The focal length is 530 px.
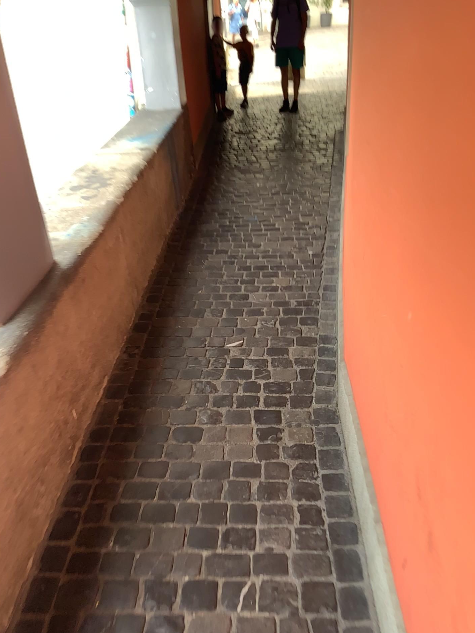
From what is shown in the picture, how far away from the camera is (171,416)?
2.13m

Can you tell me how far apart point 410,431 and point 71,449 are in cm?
127

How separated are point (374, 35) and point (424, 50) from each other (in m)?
0.50

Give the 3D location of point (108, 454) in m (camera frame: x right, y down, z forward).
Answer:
(-0.47, 0.51, 1.97)

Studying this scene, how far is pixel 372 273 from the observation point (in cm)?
145

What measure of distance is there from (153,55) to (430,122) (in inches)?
165

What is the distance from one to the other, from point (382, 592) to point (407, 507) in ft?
1.32

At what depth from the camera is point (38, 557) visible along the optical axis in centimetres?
162

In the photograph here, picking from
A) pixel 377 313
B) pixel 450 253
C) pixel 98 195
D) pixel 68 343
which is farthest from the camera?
pixel 98 195

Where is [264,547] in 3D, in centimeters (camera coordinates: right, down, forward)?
(8, 70, 161)

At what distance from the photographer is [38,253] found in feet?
6.14

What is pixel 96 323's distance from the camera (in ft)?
7.29

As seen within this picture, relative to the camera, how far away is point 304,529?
1.65 metres

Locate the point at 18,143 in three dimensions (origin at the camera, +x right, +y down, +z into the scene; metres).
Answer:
(-0.70, -0.55, 1.69)

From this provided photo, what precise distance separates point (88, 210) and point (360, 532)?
1.80 meters

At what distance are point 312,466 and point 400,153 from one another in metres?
1.16

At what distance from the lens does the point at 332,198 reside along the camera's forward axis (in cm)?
427

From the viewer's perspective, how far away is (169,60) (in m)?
4.48

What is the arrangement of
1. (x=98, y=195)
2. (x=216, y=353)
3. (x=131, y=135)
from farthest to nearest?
(x=131, y=135), (x=98, y=195), (x=216, y=353)

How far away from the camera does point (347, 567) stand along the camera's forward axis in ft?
5.05

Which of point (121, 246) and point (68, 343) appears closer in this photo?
point (68, 343)

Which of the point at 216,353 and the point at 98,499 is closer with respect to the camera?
the point at 98,499

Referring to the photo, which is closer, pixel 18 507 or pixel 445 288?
pixel 445 288
